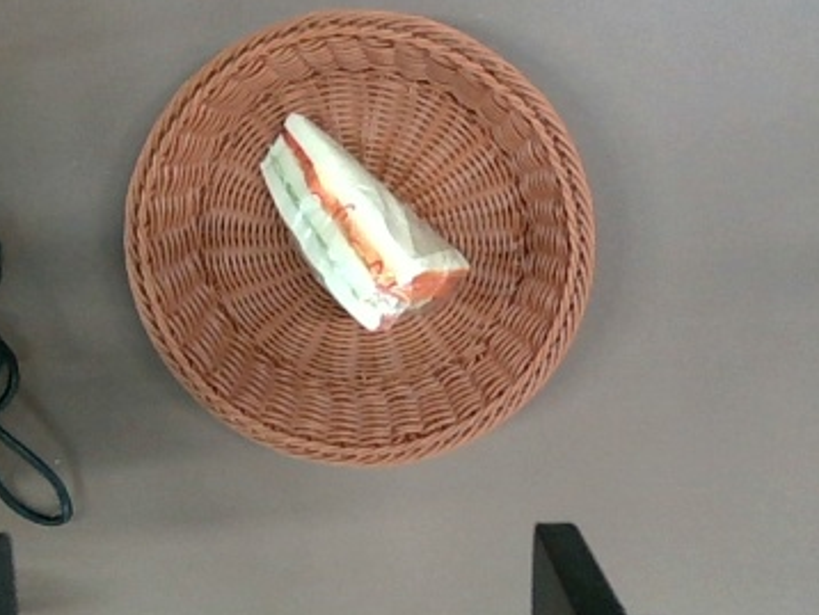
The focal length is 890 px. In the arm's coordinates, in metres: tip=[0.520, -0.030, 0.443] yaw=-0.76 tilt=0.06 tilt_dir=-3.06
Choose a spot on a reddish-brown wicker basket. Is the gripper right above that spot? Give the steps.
Reddish-brown wicker basket: pixel (426, 106)
Spot straight below the gripper: (393, 195)
Error right in the picture ≈ 0.021 m
Error up in the picture ≈ 0.050 m
Picture right, in the arm's axes = (cos(yaw), sin(yaw)) = (cos(-0.76), sin(-0.76)) = (0.725, -0.689)
Picture up, in the arm's axes = (-sin(yaw), cos(yaw)) = (0.689, 0.725)
Move = error right · picture right + error up · picture up = 0.021 · (0.725, -0.689) + 0.050 · (0.689, 0.725) = (0.050, 0.022) m
New position = tip + move = (0.520, -0.030) + (0.050, 0.022) = (0.570, -0.008) m
Length of the move = √(0.050² + 0.022²) = 0.055 m
Lined up (within 0.02 m)? 0.055 ≥ 0.02, so no
